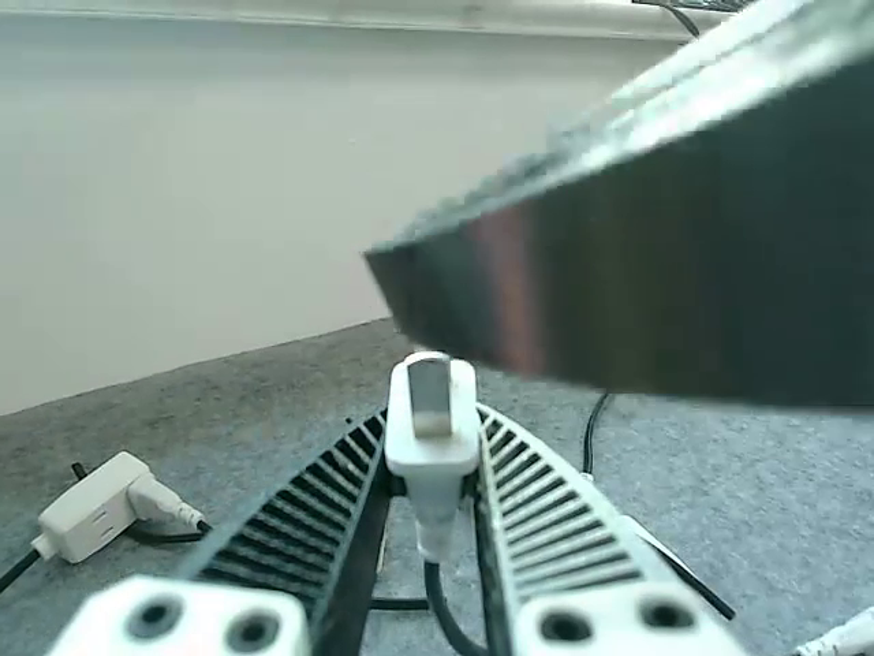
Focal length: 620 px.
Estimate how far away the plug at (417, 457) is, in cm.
10.7
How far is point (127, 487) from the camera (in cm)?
31.7
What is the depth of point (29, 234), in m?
0.402
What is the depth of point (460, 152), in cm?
56.9
